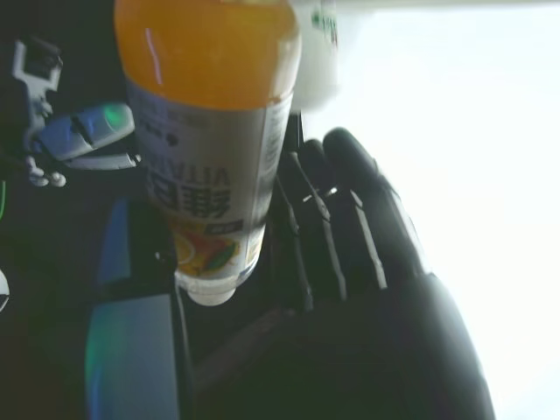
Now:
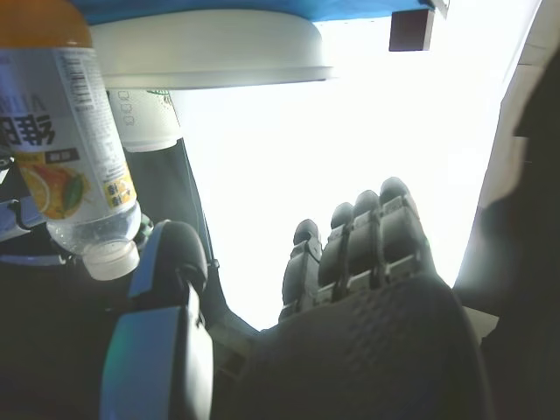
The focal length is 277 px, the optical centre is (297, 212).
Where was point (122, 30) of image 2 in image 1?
out of view
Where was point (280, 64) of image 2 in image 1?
out of view
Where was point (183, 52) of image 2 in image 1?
out of view
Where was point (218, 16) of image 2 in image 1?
out of view
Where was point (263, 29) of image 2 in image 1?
out of view
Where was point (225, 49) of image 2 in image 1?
out of view
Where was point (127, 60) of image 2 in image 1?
out of view
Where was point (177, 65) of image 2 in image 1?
out of view
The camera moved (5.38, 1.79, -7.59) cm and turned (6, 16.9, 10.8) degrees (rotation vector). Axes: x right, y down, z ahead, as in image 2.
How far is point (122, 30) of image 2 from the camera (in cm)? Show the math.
Same point in image 1: out of view, so can't triangulate
Depth by eye ≈ 19.0 cm
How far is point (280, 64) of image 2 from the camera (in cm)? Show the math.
Same point in image 1: out of view, so can't triangulate
Depth by eye ≈ 19.3 cm
